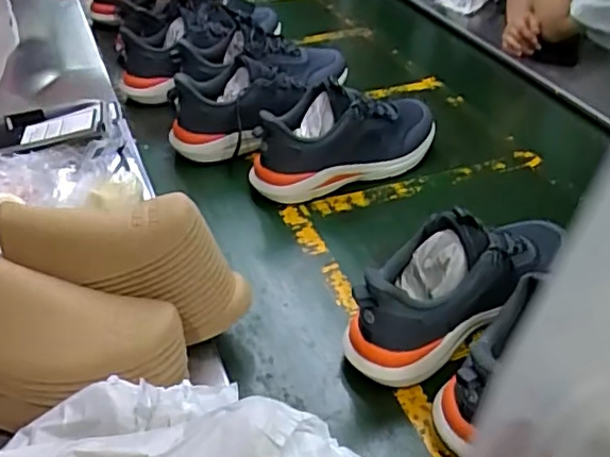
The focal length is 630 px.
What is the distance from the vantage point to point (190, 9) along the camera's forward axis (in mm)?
1226

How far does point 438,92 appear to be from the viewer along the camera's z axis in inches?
49.21

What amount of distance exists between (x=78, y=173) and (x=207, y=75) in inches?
13.20

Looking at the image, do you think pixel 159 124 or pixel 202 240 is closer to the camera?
pixel 202 240

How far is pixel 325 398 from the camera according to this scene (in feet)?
2.180

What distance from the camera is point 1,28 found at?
1037 mm

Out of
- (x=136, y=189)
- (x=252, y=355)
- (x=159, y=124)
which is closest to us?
(x=252, y=355)

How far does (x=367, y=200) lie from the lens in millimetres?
943

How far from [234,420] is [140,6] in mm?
1167

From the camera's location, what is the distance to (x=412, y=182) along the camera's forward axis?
981 millimetres

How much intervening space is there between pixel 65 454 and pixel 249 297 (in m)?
0.361

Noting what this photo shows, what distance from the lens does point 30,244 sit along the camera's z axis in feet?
1.890

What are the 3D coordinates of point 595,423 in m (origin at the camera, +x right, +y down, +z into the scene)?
(0.057, 0.038, 0.123)

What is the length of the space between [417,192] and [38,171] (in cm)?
54.1

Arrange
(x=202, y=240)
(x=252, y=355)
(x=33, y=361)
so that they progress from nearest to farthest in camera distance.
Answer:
(x=33, y=361), (x=202, y=240), (x=252, y=355)

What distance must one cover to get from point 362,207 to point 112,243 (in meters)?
0.441

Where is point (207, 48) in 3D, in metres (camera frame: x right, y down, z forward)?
(-0.182, -0.337, 1.174)

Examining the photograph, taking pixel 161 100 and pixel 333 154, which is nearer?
pixel 333 154

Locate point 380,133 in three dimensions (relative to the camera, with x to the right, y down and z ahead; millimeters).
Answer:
(115, -144, 949)

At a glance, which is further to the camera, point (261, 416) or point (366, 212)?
point (366, 212)

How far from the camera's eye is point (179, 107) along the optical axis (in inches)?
39.80

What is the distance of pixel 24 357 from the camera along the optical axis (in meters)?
0.544

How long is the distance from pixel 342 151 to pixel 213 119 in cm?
22.4
